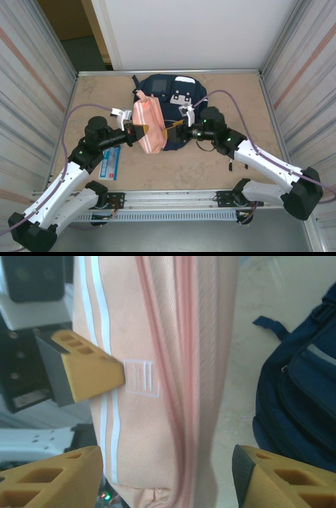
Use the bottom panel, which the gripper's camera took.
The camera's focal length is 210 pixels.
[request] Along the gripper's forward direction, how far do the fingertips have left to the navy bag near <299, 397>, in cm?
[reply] 15.9
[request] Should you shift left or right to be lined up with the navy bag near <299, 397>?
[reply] right
